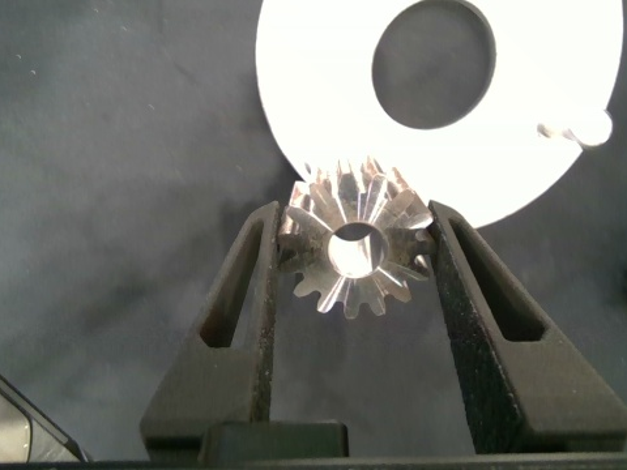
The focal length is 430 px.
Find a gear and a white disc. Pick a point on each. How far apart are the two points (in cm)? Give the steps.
Gear: at (355, 242), depth: about 11.7 cm
White disc: at (481, 163), depth: about 17.4 cm
Gap across the image: about 6.5 cm
Depth gap = 17.4 - 11.7 = 5.7 cm
Distance = sqrt(gap across the image^2 + depth gap^2) = sqrt(6.5^2 + 5.7^2) = 8.6 cm
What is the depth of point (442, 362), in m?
0.21
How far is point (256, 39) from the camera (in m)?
0.16
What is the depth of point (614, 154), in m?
0.17
